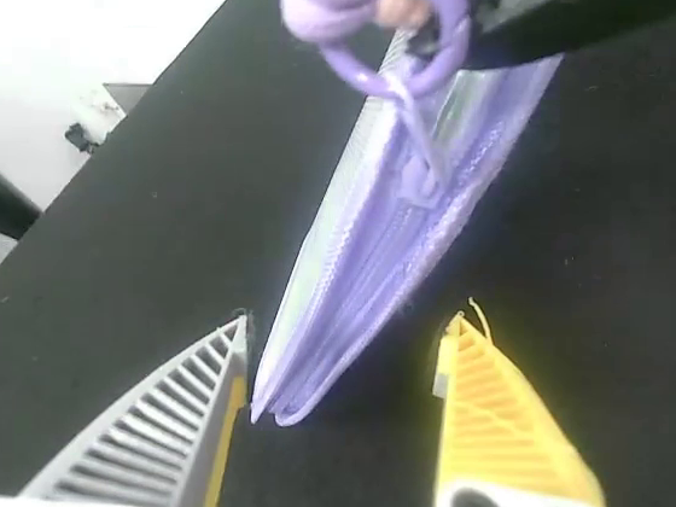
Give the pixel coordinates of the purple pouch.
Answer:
[382,248]

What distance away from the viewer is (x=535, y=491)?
93 millimetres

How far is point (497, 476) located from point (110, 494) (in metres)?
0.063

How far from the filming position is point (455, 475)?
0.093 metres

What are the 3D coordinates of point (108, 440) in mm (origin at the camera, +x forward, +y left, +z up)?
(85, 36, -29)

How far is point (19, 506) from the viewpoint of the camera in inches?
2.72

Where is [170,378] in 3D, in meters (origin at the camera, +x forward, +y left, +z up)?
(0.103, 0.032, -0.024)

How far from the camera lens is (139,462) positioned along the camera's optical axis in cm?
8.2

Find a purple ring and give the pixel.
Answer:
(418, 54)

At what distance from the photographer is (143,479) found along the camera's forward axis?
0.080m

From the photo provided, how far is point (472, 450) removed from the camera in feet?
0.329

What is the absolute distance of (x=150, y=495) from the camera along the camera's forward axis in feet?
0.255

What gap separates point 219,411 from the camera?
0.101m
